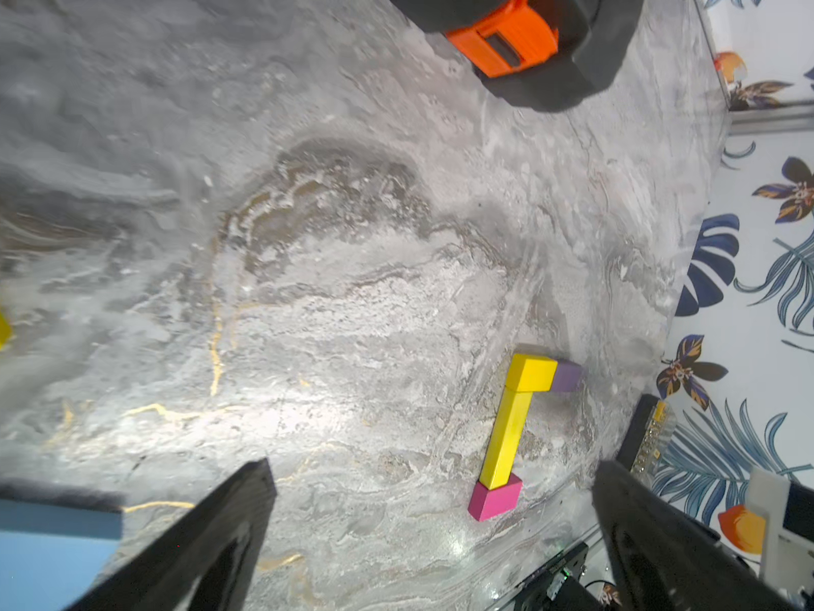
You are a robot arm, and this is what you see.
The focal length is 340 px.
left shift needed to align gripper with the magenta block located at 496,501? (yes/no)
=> no
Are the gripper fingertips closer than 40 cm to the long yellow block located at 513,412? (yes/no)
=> yes
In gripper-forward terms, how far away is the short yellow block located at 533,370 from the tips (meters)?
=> approximately 0.189 m
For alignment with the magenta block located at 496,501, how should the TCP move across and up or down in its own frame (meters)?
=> right: 0.060 m, then down: 0.225 m
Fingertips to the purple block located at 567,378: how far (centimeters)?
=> approximately 30.8 cm
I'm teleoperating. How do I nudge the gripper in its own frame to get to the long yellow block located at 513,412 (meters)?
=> right: 0.073 m, then down: 0.146 m, then forward: 0.168 m
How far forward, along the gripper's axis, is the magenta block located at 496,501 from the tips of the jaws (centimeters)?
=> approximately 14.2 cm
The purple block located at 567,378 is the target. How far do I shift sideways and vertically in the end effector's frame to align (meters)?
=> right: 0.144 m, then down: 0.155 m
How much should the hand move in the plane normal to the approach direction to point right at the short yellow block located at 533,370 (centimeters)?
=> right: 9.4 cm, then down: 11.7 cm
